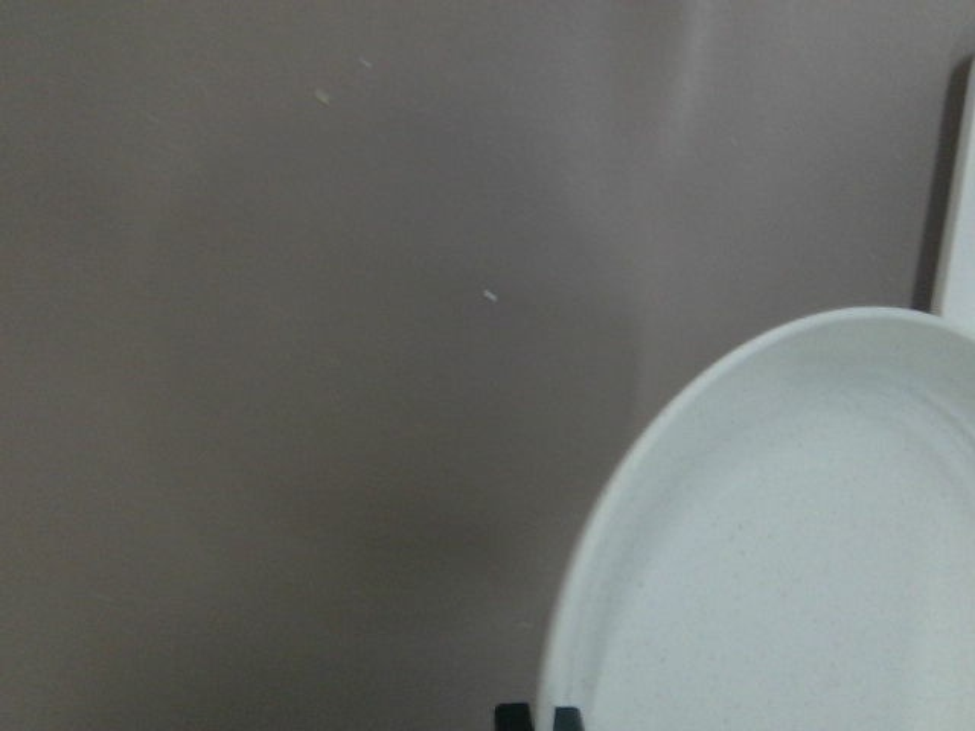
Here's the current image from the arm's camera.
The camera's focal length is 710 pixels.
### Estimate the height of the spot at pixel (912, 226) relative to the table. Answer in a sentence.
Its height is 0.0 centimetres.

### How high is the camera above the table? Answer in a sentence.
The camera is at 30.4 centimetres.

